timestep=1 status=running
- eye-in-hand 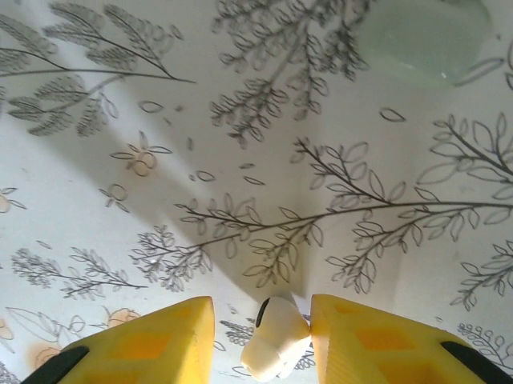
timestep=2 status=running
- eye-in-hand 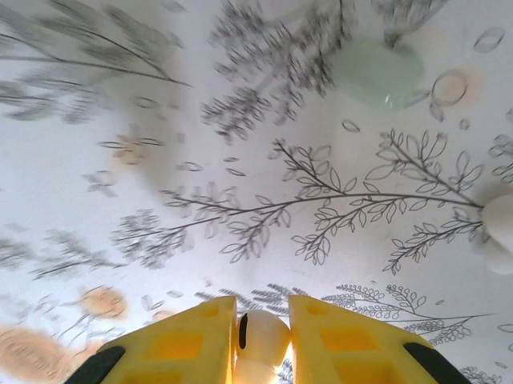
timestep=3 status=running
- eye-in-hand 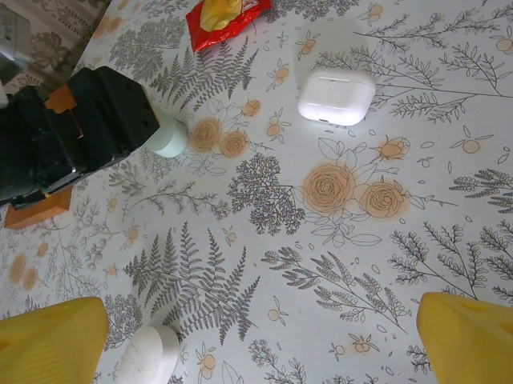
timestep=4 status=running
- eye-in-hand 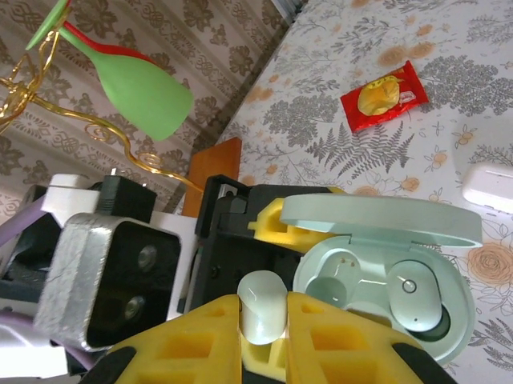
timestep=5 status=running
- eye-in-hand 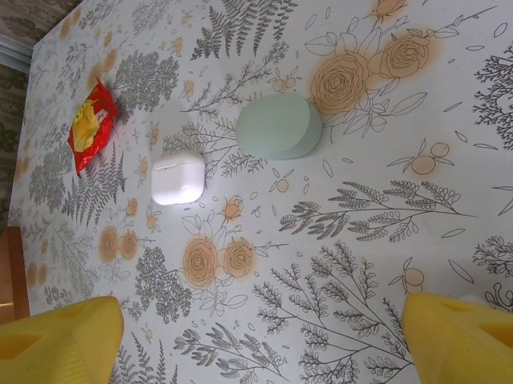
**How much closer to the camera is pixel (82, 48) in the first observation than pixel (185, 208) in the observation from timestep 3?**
22.4 cm.

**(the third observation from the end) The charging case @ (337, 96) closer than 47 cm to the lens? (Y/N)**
Y.

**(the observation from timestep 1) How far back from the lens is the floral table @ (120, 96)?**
Around 8.5 cm.

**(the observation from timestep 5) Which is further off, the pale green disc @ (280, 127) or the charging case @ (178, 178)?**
The charging case.

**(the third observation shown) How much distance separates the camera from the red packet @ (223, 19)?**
Around 34.3 cm.

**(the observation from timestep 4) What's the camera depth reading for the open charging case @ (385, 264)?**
Around 10.9 cm.

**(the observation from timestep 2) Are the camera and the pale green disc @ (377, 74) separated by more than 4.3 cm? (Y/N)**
Y.

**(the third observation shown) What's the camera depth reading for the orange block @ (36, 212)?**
Around 40.8 cm.

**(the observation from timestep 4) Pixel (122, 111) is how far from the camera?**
Around 38.2 cm.

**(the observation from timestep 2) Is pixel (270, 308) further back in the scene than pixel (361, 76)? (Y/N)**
Y.

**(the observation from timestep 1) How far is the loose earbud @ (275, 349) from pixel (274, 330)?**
Around 0.5 cm.

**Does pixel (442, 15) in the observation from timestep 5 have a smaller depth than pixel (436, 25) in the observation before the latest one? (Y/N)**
Y.

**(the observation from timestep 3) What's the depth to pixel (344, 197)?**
Around 23.4 cm.

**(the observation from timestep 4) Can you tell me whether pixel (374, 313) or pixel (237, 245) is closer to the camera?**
Pixel (374, 313).

